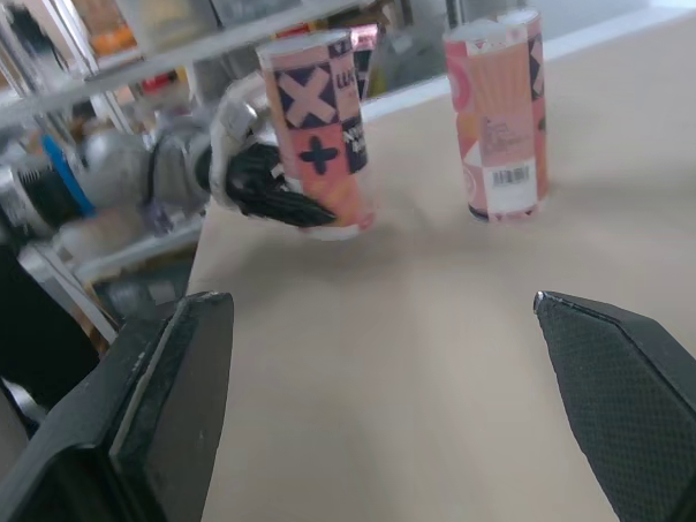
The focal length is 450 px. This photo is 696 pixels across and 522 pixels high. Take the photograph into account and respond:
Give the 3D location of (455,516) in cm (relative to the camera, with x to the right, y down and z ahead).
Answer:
(4.6, 10.8, 18.8)

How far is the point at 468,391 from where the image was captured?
0.240 metres

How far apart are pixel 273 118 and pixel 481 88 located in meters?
0.151

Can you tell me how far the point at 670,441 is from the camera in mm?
62

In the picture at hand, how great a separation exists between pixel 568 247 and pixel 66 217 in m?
0.419

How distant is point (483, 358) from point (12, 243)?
0.375 meters

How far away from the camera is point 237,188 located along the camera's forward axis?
0.380m

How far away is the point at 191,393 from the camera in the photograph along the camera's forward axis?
6.8cm

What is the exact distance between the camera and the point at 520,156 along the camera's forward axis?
12.89 inches

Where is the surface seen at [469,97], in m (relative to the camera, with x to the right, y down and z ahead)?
(0.086, -0.115, 0.318)

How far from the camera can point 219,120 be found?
0.379m

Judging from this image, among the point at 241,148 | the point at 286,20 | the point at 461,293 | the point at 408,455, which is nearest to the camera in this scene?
the point at 408,455

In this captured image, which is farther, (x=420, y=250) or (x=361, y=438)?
(x=420, y=250)

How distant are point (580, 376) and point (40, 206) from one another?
0.438 meters

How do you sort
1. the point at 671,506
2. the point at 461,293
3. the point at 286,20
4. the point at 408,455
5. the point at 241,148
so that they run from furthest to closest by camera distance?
the point at 286,20 → the point at 241,148 → the point at 461,293 → the point at 408,455 → the point at 671,506

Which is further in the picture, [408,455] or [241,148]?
[241,148]

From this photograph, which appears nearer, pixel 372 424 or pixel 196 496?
pixel 196 496

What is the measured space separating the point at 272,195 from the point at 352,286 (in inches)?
3.88

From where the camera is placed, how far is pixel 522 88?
30.5 centimetres

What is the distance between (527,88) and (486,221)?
0.106m

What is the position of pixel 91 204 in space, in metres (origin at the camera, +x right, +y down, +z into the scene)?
(-0.233, -0.051, 0.404)

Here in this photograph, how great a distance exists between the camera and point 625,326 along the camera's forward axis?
7.4 centimetres

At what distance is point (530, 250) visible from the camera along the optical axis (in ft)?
1.059
